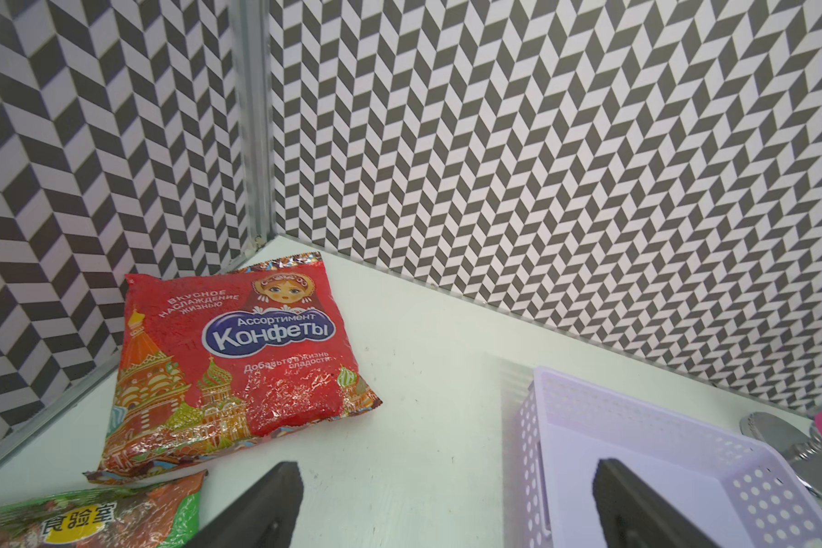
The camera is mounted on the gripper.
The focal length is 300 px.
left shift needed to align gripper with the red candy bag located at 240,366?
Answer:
Yes.
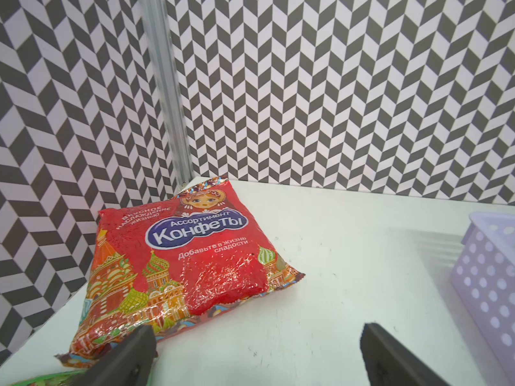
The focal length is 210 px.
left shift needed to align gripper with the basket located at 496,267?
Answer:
No.
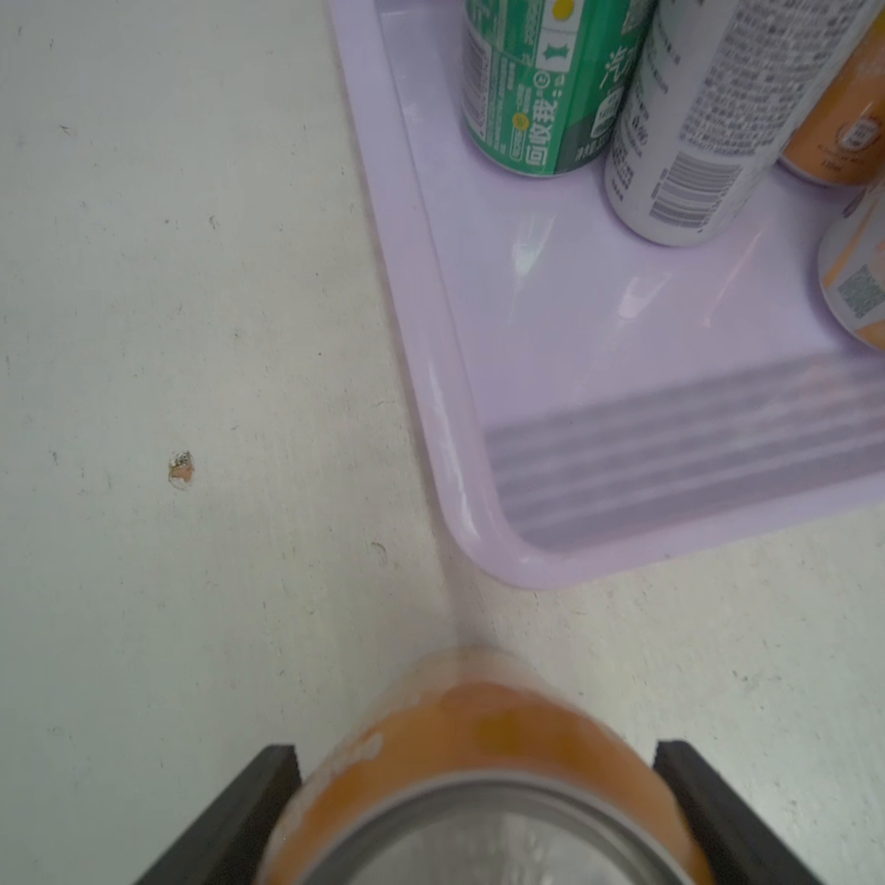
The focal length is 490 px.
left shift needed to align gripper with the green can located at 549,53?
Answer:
No.
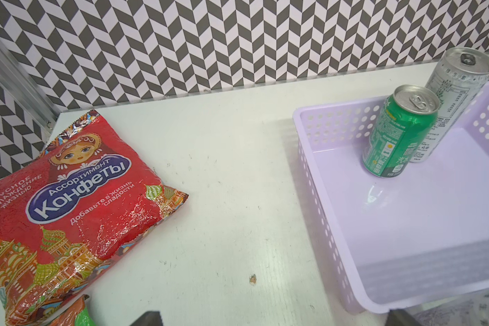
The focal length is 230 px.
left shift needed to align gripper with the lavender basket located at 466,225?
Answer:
No.
